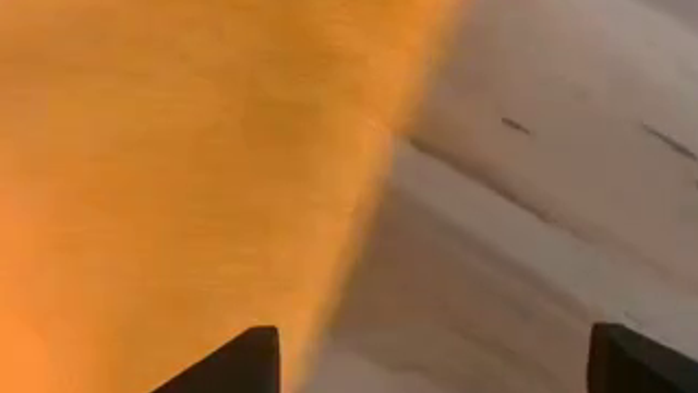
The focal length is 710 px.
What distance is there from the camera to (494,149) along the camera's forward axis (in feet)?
0.49

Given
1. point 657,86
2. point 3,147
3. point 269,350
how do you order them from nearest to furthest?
1. point 269,350
2. point 657,86
3. point 3,147

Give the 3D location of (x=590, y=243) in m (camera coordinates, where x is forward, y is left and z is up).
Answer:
(0.147, -0.051, -0.010)

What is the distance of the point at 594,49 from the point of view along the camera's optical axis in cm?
14.5

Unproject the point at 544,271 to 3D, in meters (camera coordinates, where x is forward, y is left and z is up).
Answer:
(0.149, -0.042, -0.016)

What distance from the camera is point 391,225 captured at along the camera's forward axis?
15.3 cm

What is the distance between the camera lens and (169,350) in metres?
0.16

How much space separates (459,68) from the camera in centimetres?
14.9

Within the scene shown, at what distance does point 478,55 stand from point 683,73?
42mm

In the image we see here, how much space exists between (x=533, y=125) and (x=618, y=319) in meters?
0.04

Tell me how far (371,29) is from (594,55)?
46mm

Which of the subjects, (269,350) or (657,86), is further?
(657,86)

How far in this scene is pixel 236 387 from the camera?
82 mm

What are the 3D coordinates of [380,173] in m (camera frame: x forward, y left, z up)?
(0.153, -0.007, 0.005)

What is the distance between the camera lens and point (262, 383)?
0.09 meters

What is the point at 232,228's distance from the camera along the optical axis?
15.8 cm

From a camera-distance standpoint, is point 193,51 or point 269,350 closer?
point 269,350

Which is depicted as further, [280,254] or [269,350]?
[280,254]

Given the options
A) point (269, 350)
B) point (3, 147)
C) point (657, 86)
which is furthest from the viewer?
point (3, 147)

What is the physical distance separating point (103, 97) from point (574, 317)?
11.4 centimetres

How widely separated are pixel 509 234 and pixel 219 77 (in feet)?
0.23

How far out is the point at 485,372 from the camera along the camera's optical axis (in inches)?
5.96
